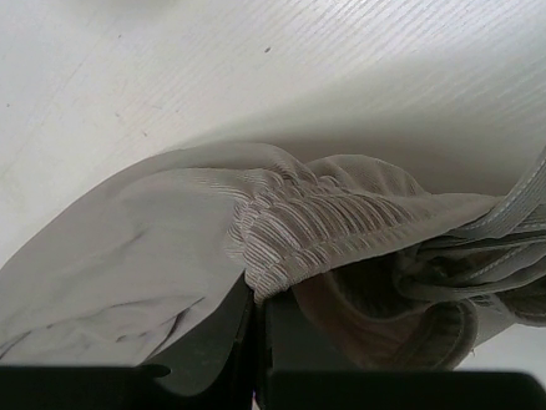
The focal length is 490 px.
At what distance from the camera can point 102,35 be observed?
0.347 metres

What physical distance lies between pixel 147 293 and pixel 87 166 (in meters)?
0.118

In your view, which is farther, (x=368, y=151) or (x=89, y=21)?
(x=89, y=21)

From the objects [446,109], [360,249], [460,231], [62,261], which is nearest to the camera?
[360,249]

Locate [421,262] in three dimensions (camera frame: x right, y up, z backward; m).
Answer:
(0.058, -0.022, -0.188)

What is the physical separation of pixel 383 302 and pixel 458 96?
4.55 inches

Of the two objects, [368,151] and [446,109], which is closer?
[446,109]

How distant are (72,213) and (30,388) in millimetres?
443

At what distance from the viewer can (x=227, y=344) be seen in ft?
0.284

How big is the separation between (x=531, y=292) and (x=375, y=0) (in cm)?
15.5

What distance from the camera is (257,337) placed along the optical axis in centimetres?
9.1

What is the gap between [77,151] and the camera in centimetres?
41.4

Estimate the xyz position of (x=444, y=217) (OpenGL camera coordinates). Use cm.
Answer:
(5.9, -0.4, -16.6)

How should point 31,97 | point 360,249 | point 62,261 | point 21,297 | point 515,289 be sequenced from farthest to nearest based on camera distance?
point 21,297
point 62,261
point 31,97
point 515,289
point 360,249

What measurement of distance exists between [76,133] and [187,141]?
0.122 metres

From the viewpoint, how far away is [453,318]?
0.189 m

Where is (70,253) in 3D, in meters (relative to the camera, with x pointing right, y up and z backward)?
(-0.188, -0.045, -0.456)

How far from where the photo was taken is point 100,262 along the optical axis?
427 mm

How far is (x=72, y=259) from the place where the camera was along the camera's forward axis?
1.493 ft

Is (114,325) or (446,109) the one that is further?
(114,325)

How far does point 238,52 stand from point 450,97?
0.126 m

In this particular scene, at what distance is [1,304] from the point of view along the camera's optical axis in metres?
0.593

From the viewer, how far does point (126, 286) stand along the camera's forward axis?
0.421m
